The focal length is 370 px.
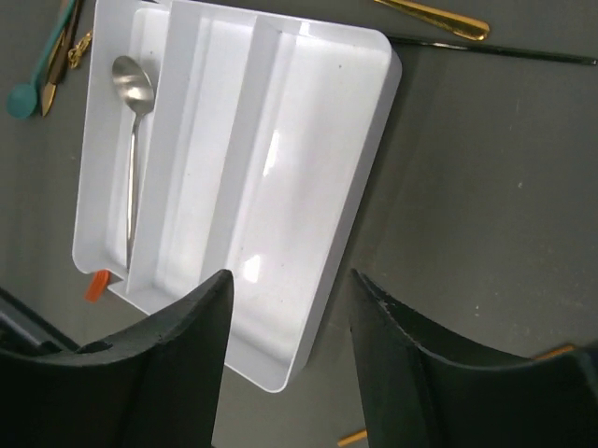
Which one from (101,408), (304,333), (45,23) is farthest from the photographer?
(45,23)

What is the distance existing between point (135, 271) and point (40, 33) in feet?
1.003

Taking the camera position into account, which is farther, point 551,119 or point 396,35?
point 396,35

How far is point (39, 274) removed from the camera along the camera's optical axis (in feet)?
1.562

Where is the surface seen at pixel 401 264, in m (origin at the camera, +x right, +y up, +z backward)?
(0.073, -0.027, -0.263)

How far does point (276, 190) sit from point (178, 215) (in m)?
0.110

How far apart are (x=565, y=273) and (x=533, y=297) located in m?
0.023

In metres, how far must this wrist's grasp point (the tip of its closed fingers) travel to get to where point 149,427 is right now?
0.087

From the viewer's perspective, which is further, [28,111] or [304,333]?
[28,111]

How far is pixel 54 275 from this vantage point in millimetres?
461

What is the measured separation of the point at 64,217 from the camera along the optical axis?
437mm

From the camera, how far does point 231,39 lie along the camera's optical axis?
30.2cm

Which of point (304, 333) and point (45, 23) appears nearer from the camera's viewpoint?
point (304, 333)

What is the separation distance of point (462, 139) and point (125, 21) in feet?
1.026

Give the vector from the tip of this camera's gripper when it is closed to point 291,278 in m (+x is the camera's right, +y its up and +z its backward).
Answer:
(-0.003, -0.022, -0.154)

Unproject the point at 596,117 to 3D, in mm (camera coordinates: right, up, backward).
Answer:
(168, 62, -204)

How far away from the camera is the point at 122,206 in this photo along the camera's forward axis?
15.18 inches

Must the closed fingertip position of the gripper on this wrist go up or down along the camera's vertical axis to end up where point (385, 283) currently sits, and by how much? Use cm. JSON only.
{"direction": "down", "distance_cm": 2.1}

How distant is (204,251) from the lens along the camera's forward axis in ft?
1.059

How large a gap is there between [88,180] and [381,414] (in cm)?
36.7

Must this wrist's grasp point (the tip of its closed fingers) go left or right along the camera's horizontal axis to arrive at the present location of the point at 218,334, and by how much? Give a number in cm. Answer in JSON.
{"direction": "left", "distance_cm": 2.3}

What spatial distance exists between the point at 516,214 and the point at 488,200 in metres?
0.018

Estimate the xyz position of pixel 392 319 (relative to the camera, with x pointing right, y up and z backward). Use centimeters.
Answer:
(2.4, -2.3, -9.2)

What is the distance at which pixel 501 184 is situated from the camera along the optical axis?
229mm

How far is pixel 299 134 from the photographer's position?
0.284m

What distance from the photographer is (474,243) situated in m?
0.239

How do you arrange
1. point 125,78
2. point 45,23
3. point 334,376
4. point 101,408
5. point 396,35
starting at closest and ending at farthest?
point 101,408 → point 396,35 → point 334,376 → point 125,78 → point 45,23
